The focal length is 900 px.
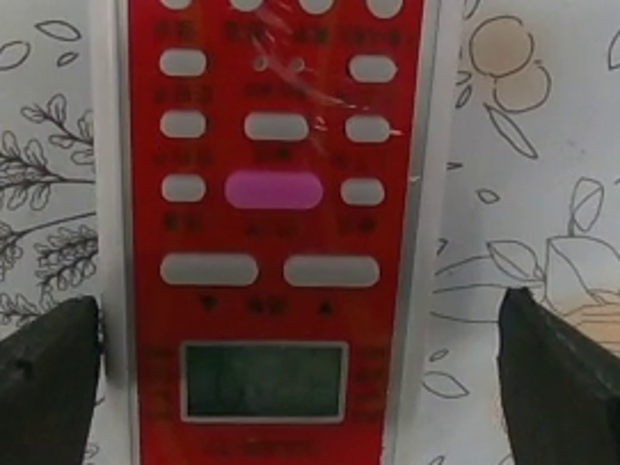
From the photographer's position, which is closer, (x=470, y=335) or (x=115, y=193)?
(x=115, y=193)

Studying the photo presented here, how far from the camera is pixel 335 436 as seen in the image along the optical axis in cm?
15.5

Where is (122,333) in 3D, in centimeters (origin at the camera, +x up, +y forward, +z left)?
(-1.6, 14.4, 3.0)

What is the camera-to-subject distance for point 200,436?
0.15 meters

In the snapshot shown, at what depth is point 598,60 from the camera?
149mm

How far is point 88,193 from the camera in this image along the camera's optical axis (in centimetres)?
15.2

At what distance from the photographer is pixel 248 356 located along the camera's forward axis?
0.15 meters

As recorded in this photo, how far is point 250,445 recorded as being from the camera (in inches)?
6.08

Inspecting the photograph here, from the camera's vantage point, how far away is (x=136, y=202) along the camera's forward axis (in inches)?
5.28

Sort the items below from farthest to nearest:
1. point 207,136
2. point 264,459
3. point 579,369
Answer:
point 264,459, point 207,136, point 579,369

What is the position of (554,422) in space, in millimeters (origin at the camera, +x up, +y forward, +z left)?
(-24, 115, -31)

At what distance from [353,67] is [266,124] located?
1.5 cm

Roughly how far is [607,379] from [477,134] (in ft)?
0.19

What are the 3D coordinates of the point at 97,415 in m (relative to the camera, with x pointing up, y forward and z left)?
(-0.034, 0.170, 0.040)

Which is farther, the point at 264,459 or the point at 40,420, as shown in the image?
the point at 264,459

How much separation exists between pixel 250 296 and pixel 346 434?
3.2 cm

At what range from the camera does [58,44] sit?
141 mm

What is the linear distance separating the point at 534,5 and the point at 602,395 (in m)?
0.07

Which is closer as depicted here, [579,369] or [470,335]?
[579,369]

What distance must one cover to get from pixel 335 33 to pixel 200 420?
68 mm

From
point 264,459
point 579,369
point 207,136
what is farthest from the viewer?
point 264,459

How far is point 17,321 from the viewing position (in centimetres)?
16.1
